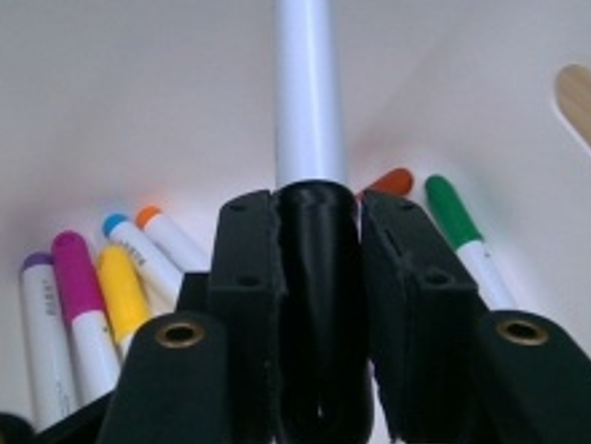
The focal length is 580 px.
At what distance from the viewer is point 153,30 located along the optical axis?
212mm

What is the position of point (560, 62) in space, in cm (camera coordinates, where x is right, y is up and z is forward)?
(11.0, 6.6, 24.4)

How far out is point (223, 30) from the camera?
224mm

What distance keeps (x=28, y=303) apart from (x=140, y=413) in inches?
8.54

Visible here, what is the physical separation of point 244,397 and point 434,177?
0.258 meters

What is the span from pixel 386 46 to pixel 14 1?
0.155 metres

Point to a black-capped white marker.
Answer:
[308,65]

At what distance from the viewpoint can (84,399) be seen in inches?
9.04

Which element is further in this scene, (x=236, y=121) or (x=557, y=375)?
(x=236, y=121)

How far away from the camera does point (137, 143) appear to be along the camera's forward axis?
0.828 ft

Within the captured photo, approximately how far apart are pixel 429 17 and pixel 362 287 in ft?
0.645

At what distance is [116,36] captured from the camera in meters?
0.207

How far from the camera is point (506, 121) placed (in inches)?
10.81

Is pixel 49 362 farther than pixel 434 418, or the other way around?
pixel 49 362

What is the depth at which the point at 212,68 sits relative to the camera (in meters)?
0.237

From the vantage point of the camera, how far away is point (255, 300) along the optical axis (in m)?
0.072

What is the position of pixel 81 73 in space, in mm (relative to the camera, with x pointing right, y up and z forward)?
(-81, 56, 214)

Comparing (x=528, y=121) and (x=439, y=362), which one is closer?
(x=439, y=362)
